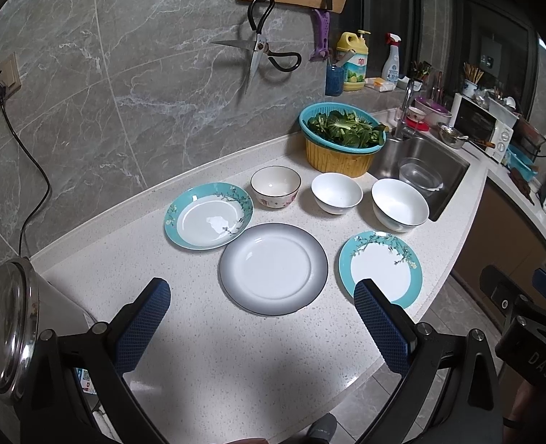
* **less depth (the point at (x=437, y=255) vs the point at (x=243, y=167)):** The point at (x=437, y=255)
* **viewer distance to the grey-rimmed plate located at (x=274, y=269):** 44 centimeters
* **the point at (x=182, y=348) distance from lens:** 33 centimeters
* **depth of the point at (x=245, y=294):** 40 centimeters
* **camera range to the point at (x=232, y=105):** 52 centimeters
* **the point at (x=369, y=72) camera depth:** 82 centimeters
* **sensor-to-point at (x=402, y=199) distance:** 54 centimeters
